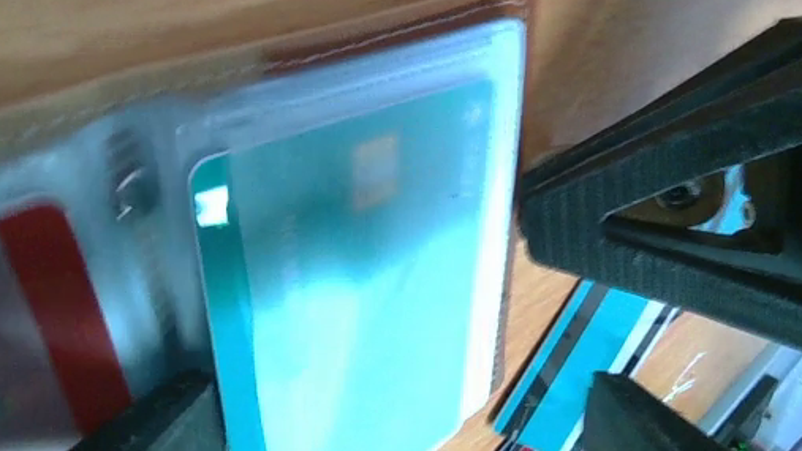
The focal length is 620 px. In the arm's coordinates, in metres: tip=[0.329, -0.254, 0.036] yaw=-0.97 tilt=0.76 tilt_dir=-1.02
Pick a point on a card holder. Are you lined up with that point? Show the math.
Card holder: at (49, 279)
Where the gripper would land, going straight down: (313, 331)
Error right in the picture ≈ -0.036 m
Error up in the picture ≈ 0.027 m
Picture right, in the arm's axes = (cos(yaw), sin(yaw)) = (cos(-0.97), sin(-0.97)) = (0.565, -0.825)
Picture up, in the arm's axes = (-sin(yaw), cos(yaw)) = (0.825, 0.565)
Move = error right × picture right + error up × picture up = -0.036 × (0.565, -0.825) + 0.027 × (0.825, 0.565) = (0.002, 0.045) m
Goal = tip + move = (0.329, -0.254) + (0.002, 0.045) = (0.331, -0.209) m
Length of the move = √(0.002² + 0.045²) = 0.045 m
Lined up (within 0.02 m)? 0.045 ≥ 0.02, so no
